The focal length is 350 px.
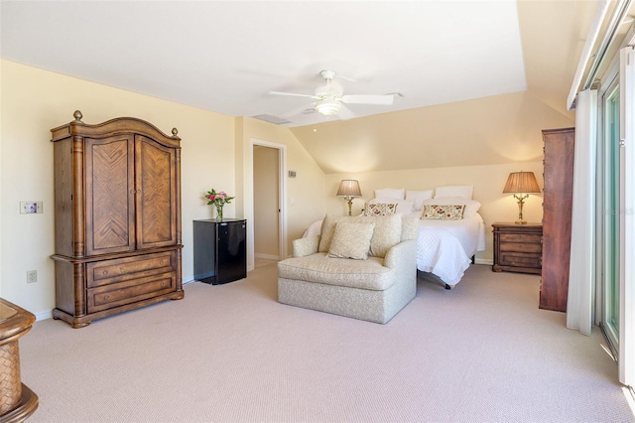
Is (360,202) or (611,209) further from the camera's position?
(360,202)

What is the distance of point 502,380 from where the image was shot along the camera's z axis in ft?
7.12

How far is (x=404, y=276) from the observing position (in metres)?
3.62

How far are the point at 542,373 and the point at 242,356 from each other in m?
2.00

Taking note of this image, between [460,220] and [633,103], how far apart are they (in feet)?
10.5

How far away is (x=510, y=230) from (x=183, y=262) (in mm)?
4620

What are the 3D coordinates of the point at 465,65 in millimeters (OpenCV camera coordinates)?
(1417, -1398, 3359)

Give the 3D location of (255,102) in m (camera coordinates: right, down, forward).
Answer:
(-0.81, -1.43, 4.62)

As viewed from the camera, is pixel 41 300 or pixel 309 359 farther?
pixel 41 300

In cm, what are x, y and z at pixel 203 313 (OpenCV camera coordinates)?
(-115, 103, 357)

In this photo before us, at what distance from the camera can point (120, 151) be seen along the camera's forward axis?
352 cm

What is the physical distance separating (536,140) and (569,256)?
7.77ft

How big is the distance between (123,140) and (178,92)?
1.00 metres

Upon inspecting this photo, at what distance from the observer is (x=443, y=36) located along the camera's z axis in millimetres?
2758

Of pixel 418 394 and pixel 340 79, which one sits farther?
pixel 340 79

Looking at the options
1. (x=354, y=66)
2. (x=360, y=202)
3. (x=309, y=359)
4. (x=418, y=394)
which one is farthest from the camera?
(x=360, y=202)

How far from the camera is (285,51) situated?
3.00 m

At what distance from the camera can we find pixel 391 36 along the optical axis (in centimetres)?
275

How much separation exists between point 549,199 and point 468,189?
8.26ft

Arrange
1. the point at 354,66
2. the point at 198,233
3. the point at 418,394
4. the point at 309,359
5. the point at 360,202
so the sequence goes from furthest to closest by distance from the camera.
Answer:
1. the point at 360,202
2. the point at 198,233
3. the point at 354,66
4. the point at 309,359
5. the point at 418,394

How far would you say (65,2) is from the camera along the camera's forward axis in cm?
227

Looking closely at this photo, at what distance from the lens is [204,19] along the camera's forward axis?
2.48 m

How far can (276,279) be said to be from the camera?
5012 mm
